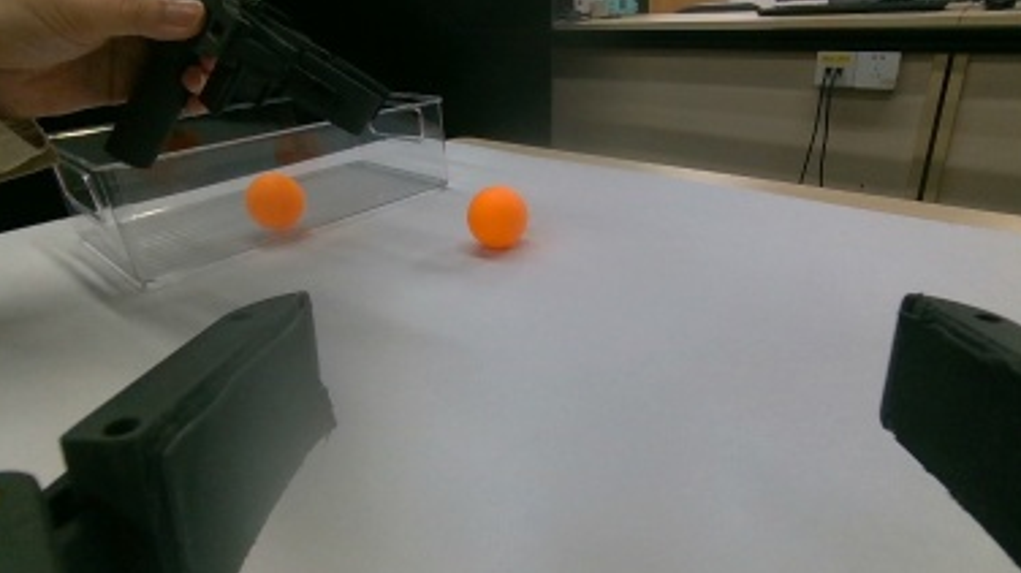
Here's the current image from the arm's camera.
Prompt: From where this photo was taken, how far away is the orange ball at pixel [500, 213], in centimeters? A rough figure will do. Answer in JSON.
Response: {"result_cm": 37}

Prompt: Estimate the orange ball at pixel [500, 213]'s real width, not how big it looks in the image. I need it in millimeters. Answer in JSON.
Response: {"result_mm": 38}

